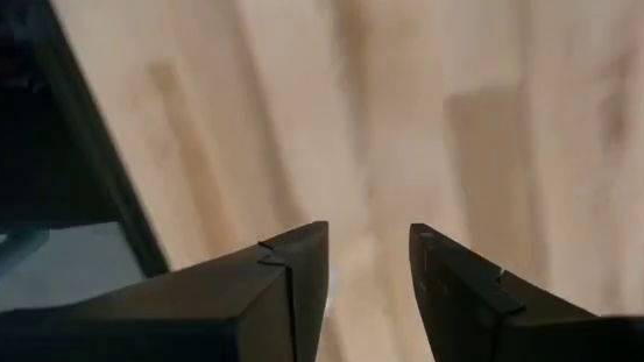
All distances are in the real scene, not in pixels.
Q1. Length of the straight line joining point column 235, row 292 and point column 554, row 272?
A1. 22.1 centimetres

Q2. For this image, determine the depth of point column 547, row 132.
A2. 18.6 centimetres

Q3. Now find how far point column 144, row 4 is from point column 100, row 103.
A3. 6.1 centimetres

Q4. What's the range from the camera to point column 144, row 4?
A4. 18.9 centimetres

Q5. What's the depth of point column 554, row 272 in this frame?
A5. 21.6 centimetres

Q6. Point column 519, row 286 or point column 100, row 103: which one is farther away from the camera?
A6. Point column 100, row 103

